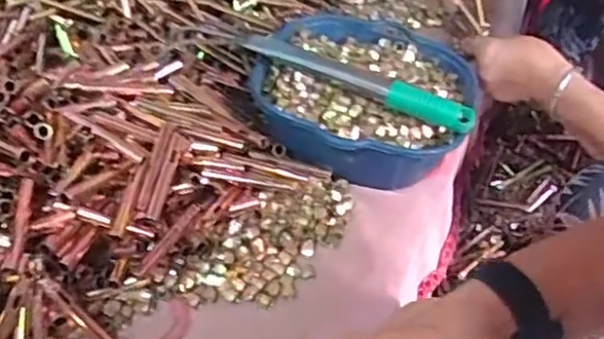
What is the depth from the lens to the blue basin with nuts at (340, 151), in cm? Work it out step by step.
Edges: (251, 98), (482, 98)
True size across the line of sight ≈ 25.5 cm
Size in pixels = 482 - 251 = 231 px
Focal length ≈ 650 px
Distance = focal length × true size / size in pixels = 650 × 25.5 / 231 = 71.8 cm
